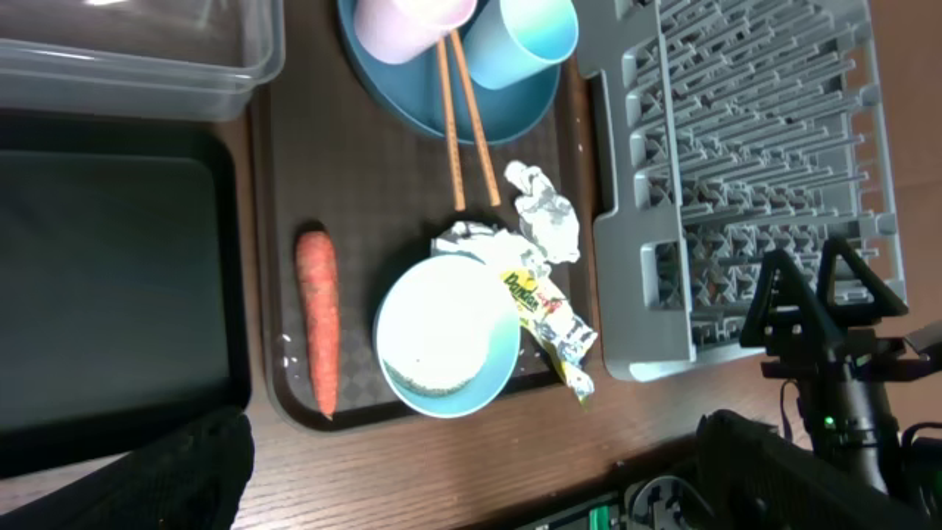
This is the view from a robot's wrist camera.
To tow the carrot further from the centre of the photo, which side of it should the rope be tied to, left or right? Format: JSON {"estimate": "left"}
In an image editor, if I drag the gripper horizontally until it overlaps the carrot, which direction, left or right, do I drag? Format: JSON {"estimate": "left"}
